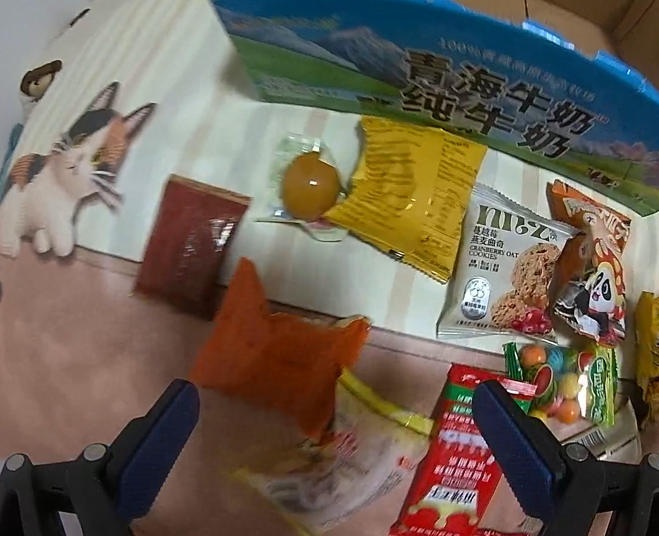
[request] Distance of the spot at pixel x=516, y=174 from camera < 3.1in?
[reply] no
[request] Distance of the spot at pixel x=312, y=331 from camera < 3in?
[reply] no
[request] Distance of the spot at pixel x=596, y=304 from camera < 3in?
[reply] no
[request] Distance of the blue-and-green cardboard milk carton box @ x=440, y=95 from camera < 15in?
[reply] yes
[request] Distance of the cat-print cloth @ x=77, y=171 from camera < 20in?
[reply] yes
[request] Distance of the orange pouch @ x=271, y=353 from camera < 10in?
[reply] yes
